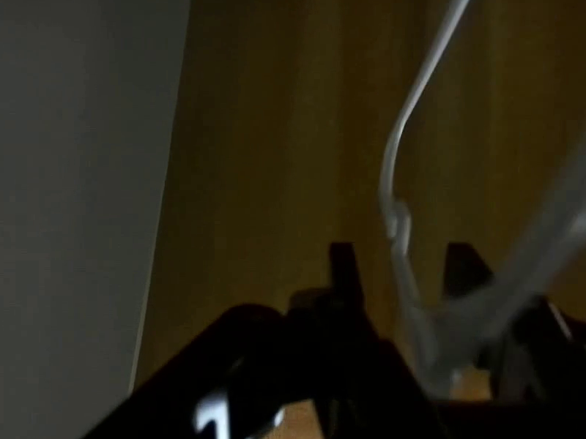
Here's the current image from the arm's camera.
1. What depth would a depth sensor at the camera report for the surface at [170, 40]? Report lengths in centimetres. Round it. Leave out the unit.
126
2. What's the length of the vector from the surface at [20, 352] to the surface at [65, 276]? Report lengths in centimetres. Round it. Leave out the unit.
20
3. How far away does the surface at [384, 121] sit from the point where this was shot? Report lengths in centimetres. Round it. Leave out the unit.
96
4. Distance from the surface at [152, 198] to the surface at [65, 387]? Report lengths in centimetres. Round it. Leave out the unit.
46
5. Determine the distance from the surface at [384, 121] to the surface at [170, 40]. Report lengths in centimetres. Round it. Leave out the unit.
59
6. What's the distance from my viewpoint to the surface at [65, 387]? Report lengths in centimetres. Round it. Leave out the unit.
119
